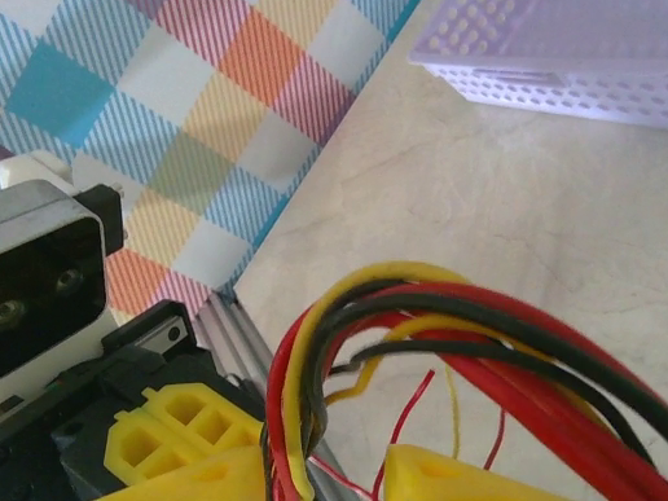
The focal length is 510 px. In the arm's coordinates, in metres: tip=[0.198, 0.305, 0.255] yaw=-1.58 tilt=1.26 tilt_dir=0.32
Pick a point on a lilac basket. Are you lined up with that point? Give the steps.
Lilac basket: pixel (610, 44)
Where the gripper would land if lowered straight down: below the image
Gap right in the image ≈ 0.086 m
Gap up in the image ≈ 0.355 m
Image right, in the arm's axes = (cos(yaw), sin(yaw)) = (cos(-1.58), sin(-1.58)) = (-0.009, -1.000)
Image up, in the arm's axes = (-sin(yaw), cos(yaw)) = (1.000, -0.009)
Move = gap right * image right + gap up * image up = 0.086 * (-0.009, -1.000) + 0.355 * (1.000, -0.009) = (0.354, -0.089) m
Target = tip + move = (0.198, 0.305) + (0.354, -0.089) = (0.552, 0.216) m
Distance to move = sqrt(0.354^2 + (-0.089)^2) = 0.365 m
Lined up (within 0.02 m)? 0.365 >= 0.02, so no
